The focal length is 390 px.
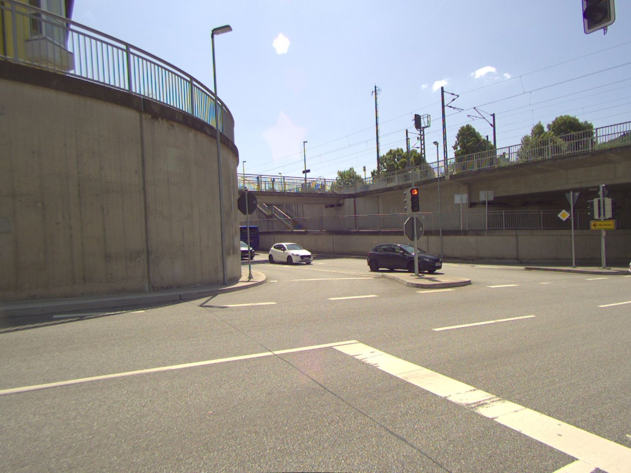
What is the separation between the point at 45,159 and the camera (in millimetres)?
8302

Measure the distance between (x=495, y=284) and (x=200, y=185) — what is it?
1001cm

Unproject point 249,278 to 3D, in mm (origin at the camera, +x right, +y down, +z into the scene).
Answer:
(-2483, 1526, 14608)

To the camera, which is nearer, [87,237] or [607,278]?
[87,237]

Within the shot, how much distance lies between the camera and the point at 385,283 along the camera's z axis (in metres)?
12.8

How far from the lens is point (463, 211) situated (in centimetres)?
2812

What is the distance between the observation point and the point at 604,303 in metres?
9.28

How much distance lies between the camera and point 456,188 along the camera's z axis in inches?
1218

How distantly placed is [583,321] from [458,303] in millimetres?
2354

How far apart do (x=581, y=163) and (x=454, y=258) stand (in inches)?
375

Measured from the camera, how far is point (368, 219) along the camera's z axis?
122 feet

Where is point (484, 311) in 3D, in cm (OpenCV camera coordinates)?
(347, 148, 799)

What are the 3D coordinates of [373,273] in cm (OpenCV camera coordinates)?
(255, 157, 1707)

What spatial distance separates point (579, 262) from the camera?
74.2ft

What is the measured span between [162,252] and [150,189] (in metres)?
1.65

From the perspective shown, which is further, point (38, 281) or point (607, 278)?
point (607, 278)

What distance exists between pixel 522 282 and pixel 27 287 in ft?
45.9

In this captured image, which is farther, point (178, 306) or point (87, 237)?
point (87, 237)

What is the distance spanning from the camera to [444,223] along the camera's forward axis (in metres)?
31.9

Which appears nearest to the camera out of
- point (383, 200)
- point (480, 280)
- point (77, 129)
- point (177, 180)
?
point (77, 129)

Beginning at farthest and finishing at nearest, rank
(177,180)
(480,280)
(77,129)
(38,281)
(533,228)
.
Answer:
(533,228), (480,280), (177,180), (77,129), (38,281)

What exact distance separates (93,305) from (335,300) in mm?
5254

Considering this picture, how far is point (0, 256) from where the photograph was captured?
770 centimetres
